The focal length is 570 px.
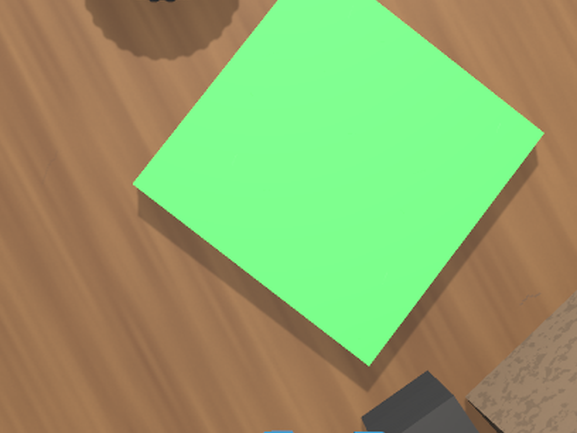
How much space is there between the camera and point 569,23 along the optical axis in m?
0.182

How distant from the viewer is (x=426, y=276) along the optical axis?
0.173 meters

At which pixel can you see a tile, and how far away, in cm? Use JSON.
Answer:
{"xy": [340, 159], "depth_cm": 17.2}

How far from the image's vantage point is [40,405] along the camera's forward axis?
0.576 feet

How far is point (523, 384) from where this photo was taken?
161 mm

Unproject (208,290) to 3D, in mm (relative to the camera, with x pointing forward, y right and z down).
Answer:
(177, -25, 23)

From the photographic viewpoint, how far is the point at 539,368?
0.529 ft

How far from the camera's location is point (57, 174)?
176 mm

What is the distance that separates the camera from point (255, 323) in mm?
178

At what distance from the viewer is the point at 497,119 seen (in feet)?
0.571
